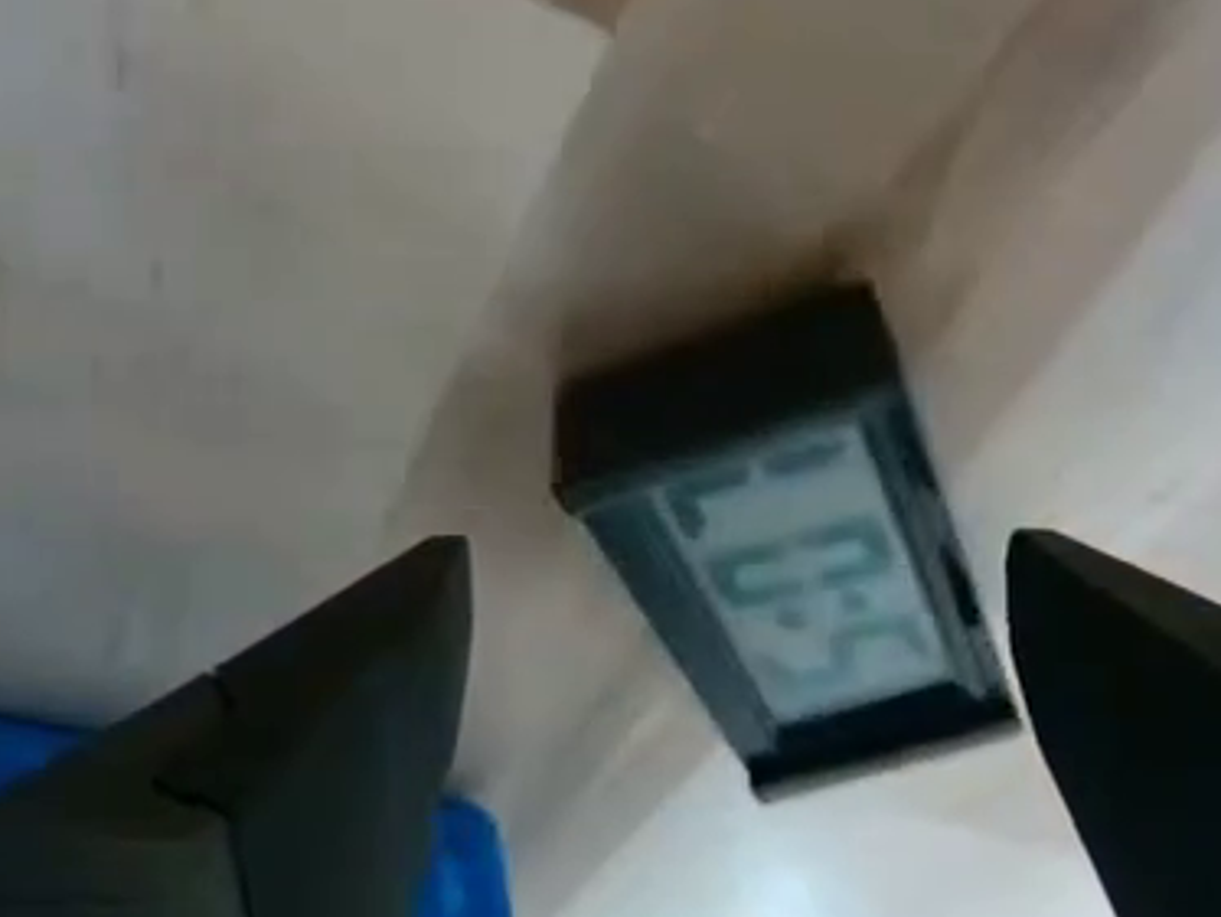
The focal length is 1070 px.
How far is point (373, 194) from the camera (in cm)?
10.1
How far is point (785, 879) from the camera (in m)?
0.18
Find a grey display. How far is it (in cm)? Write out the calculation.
Location: (785, 582)
Edge pixels: (634, 602), (941, 499)
Apparent size = √((941 − 634)² + (602 − 499)²) = 324 px
Real size ≈ 3.5 cm
Depth = focal length × real size ÷ apparent size = 1070 × 3.5 ÷ 324 = 11.6 cm
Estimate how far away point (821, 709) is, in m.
0.13
